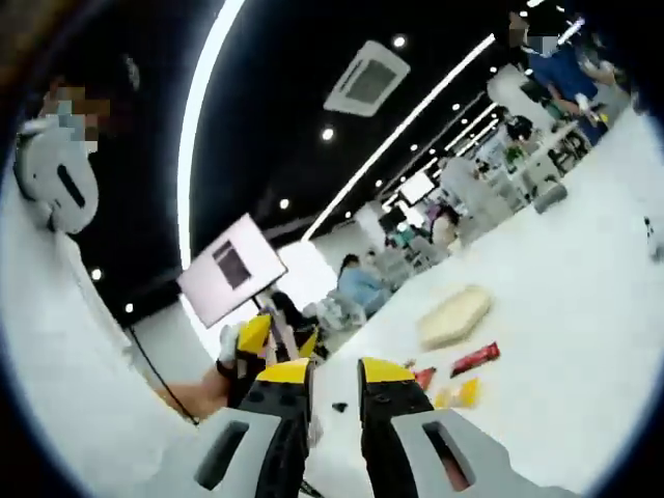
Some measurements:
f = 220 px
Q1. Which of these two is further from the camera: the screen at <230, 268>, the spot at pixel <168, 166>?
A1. The spot at pixel <168, 166> is the farther one.

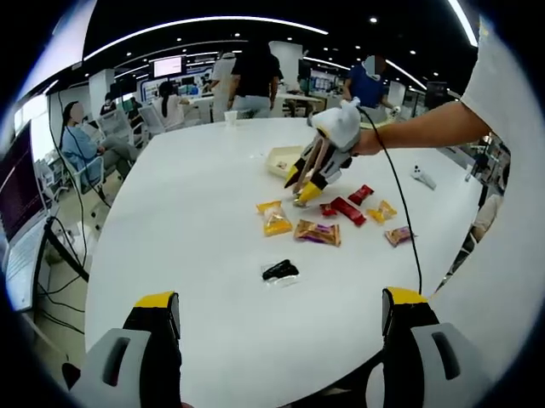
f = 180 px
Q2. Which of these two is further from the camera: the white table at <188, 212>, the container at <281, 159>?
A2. The container is the farther one.

